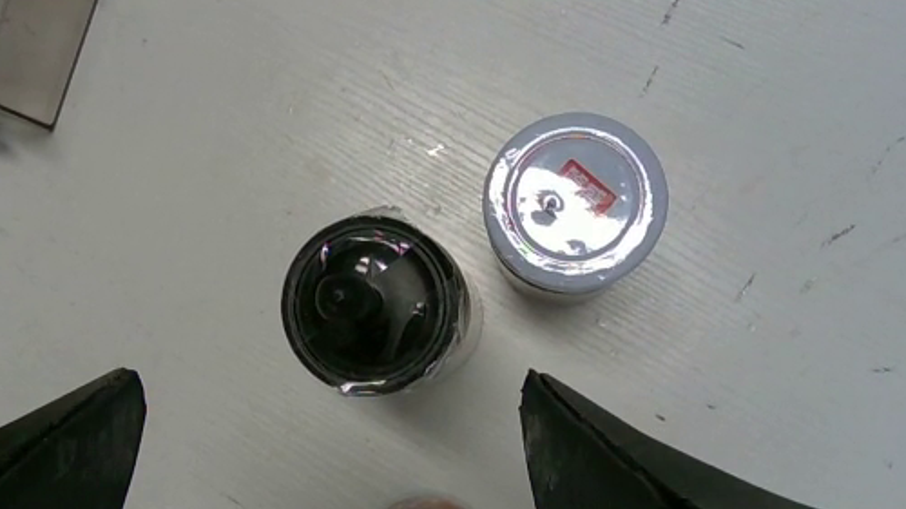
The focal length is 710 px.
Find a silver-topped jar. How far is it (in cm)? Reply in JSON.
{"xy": [575, 189], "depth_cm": 24.0}
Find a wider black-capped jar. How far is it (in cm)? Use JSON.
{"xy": [379, 307], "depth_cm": 23.4}
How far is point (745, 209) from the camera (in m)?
0.315
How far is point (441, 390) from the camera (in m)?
0.341
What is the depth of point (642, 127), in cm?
32.7
